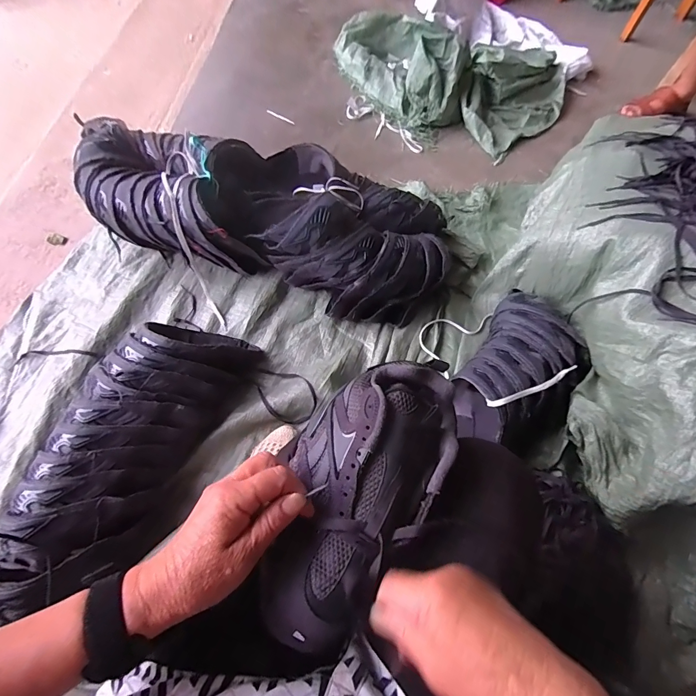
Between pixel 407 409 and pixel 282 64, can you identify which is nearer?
pixel 407 409

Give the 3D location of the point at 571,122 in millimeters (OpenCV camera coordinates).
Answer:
(786, -792, 1302)

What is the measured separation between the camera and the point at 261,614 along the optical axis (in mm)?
299

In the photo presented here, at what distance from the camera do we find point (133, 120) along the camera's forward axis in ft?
3.895

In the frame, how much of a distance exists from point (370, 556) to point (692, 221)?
2.457 feet

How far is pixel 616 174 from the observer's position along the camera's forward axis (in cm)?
72.4

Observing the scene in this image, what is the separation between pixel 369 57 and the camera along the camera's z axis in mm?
1239

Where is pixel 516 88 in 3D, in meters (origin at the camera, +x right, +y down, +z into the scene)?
(0.582, -0.895, 1.276)

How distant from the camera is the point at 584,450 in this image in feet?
2.091

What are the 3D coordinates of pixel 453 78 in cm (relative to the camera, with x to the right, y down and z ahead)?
(32.6, -82.9, 113.9)

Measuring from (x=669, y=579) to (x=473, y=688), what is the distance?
702 mm

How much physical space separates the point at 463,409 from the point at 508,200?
688 millimetres

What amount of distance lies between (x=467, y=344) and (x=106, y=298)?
0.846 metres

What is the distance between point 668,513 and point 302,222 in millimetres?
856

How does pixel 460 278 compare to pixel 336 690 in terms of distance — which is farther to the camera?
pixel 460 278

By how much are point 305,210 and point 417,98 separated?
0.765m

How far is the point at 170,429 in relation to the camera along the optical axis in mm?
662

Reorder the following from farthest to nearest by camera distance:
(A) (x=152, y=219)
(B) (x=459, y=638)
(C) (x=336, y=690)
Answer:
(A) (x=152, y=219)
(C) (x=336, y=690)
(B) (x=459, y=638)

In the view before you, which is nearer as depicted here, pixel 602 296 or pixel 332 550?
pixel 332 550

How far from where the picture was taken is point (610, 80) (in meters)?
1.467

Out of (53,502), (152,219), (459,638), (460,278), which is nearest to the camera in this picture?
(459,638)

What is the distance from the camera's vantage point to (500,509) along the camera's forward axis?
32.0 centimetres

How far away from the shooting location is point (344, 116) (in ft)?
4.065
